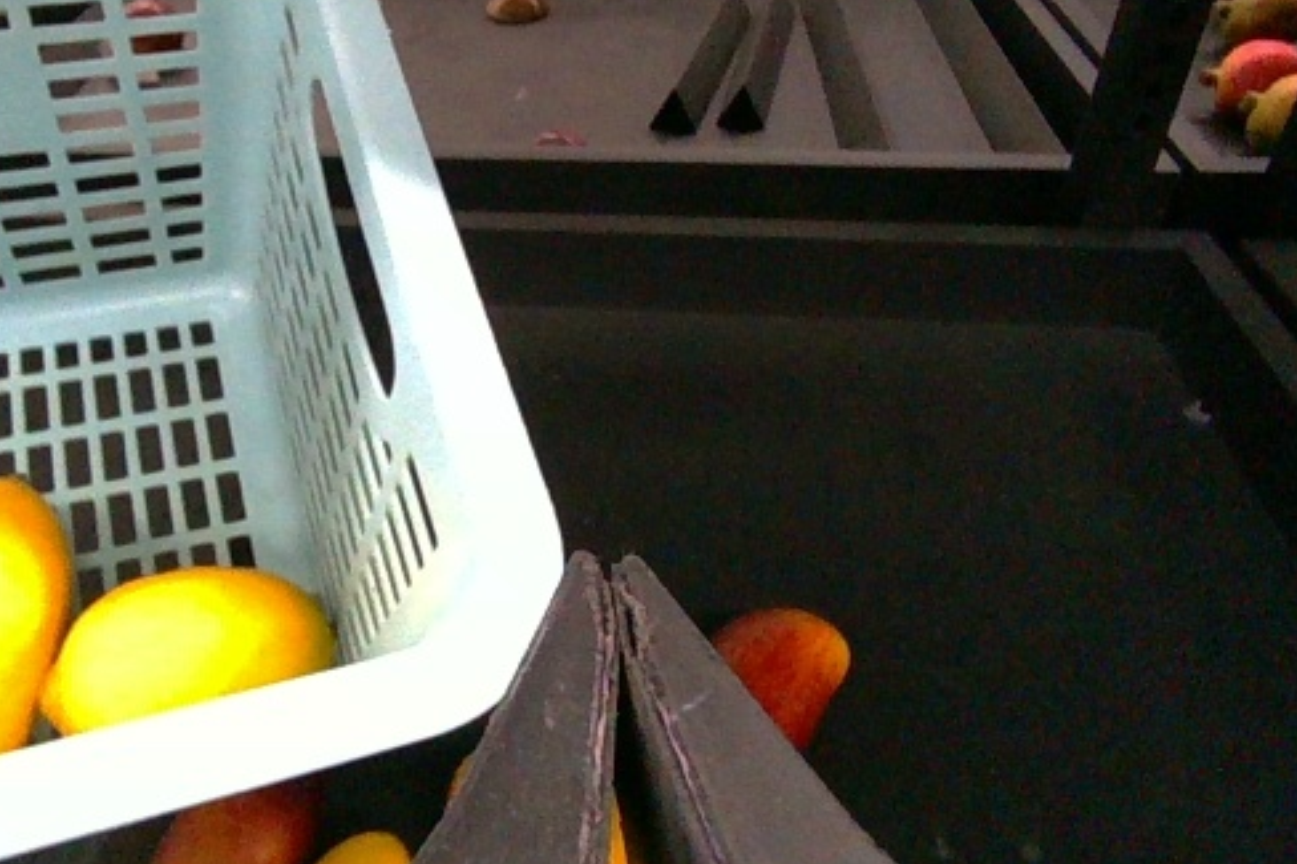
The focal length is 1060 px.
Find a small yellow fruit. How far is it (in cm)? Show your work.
Location: (184, 636)
Edges: (50, 671), (315, 601)
Span in the image = √((315 - 50)² + (671 - 601)²) = 274 px
Actual span ≈ 8.3 cm
Depth = focal length × actual span / span in the image = 1060 × 8.3 / 274 = 32.1 cm
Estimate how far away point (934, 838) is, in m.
0.472
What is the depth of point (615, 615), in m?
0.087
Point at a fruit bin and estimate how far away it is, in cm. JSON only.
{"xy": [1, 224], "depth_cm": 40.7}
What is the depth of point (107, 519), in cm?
40.1
